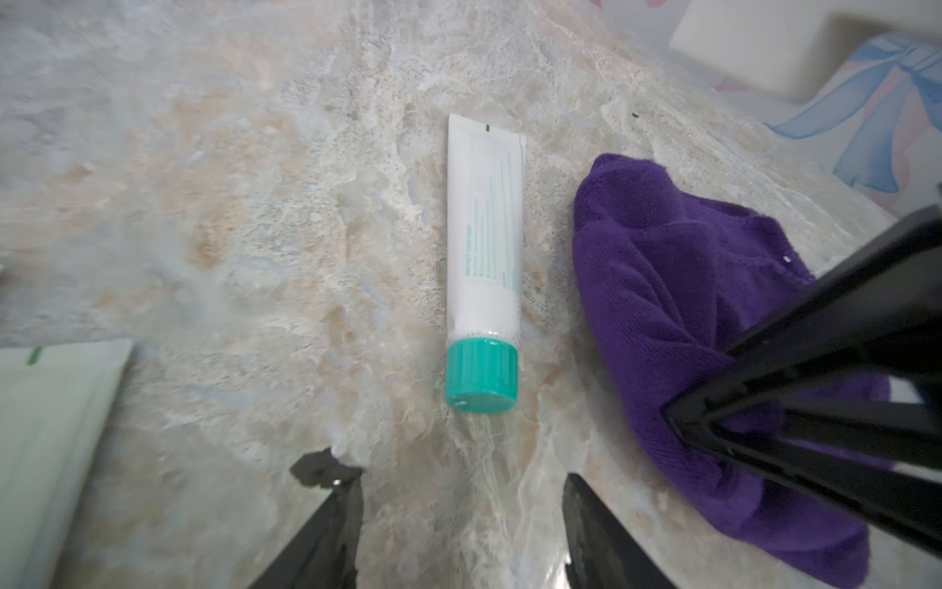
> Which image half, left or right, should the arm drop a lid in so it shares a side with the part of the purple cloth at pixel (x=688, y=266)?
right
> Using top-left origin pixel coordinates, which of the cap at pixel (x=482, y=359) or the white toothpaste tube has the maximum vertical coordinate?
the cap
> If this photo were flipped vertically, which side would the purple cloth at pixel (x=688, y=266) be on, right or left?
right
